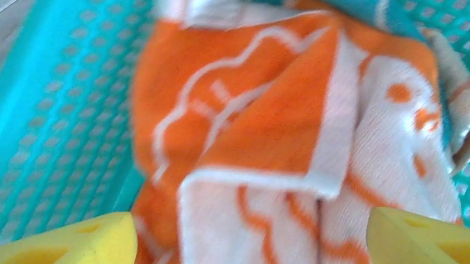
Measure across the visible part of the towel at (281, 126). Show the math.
Physical size ~ 17.4 cm
Opposite edges: (134, 124), (442, 130)
Apparent size = sqrt((442 - 134)**2 + (130 - 124)**2) = 308 px
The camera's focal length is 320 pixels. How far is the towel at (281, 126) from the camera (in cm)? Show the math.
Depth = focal length * physical size / apparent size = 320 * 17.4 / 308 = 18.1 cm
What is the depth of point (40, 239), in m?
0.073
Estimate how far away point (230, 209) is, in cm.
17.1
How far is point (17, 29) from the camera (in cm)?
28.4
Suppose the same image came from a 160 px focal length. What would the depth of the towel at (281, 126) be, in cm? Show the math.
Depth = focal length * physical size / apparent size = 160 * 17.4 / 308 = 9.0 cm
